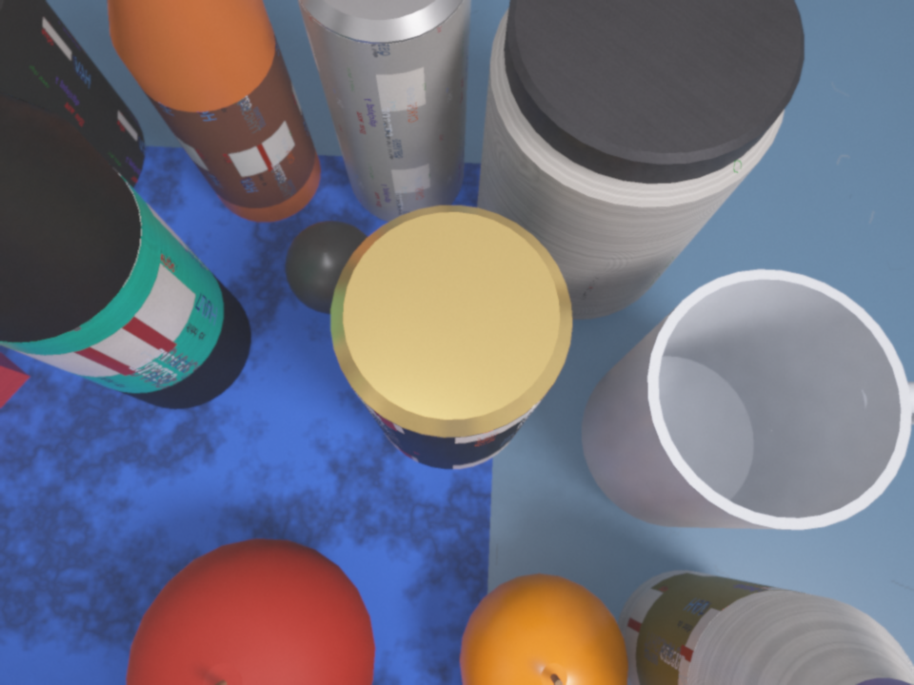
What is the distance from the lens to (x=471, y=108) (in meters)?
0.343

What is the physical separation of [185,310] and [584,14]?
15.5cm

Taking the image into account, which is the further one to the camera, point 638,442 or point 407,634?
point 407,634

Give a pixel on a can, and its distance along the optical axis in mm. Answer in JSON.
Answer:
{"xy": [450, 331], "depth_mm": 186}

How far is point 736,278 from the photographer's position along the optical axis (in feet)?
0.692

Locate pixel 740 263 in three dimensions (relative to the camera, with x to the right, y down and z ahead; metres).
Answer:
(0.131, -0.037, 0.324)

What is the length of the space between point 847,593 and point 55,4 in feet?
1.513

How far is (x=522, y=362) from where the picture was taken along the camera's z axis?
18.4cm

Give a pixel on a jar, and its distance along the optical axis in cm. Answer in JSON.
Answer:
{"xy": [630, 127], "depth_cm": 18.2}

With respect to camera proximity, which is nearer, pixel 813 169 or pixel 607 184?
pixel 607 184

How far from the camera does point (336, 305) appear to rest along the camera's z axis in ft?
0.622

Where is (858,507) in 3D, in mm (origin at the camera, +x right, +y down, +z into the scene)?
(111, 46, 194)

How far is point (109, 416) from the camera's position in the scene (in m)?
0.301

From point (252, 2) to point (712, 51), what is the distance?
0.467 feet

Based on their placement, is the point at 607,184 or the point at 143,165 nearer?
the point at 607,184

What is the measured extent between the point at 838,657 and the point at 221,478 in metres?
0.230

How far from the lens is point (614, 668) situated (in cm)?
23.4

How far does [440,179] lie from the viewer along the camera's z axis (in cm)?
28.9

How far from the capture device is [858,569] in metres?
0.291
